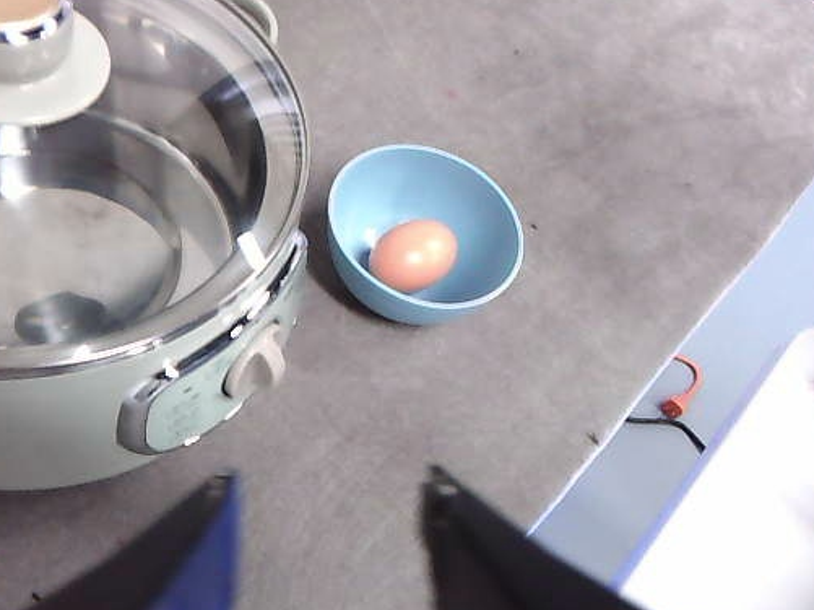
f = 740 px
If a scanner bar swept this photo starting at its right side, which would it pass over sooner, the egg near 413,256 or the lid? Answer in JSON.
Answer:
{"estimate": "the egg"}
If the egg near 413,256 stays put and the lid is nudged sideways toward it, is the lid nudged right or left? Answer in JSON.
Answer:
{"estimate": "right"}
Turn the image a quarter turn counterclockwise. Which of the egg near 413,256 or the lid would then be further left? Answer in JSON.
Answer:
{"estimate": "the lid"}
